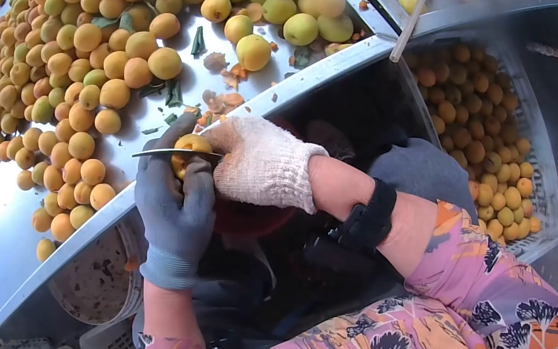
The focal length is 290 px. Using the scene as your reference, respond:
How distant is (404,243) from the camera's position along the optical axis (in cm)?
21.1

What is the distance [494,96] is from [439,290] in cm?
53.7

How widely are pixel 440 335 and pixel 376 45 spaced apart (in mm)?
298

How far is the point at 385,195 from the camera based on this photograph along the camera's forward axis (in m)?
0.22

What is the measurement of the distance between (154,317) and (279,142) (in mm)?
201

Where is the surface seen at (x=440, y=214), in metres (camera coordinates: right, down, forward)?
(0.141, 0.029, 0.218)

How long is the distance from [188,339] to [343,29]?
1.295 feet

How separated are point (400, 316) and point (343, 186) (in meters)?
0.13

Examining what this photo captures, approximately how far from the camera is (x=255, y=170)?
0.21m

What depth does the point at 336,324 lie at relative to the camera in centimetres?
25.3

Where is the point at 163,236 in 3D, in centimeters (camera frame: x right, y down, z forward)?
(-9.7, 5.0, 22.0)

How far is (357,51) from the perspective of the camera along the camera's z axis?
29.6cm

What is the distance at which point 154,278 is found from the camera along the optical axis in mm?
231

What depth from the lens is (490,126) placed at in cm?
51.2

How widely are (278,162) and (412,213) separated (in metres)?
0.12

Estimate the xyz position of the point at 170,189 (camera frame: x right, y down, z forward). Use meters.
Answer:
(-0.088, 0.011, 0.221)

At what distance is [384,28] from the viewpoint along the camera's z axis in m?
0.30

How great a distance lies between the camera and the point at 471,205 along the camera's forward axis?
0.840ft
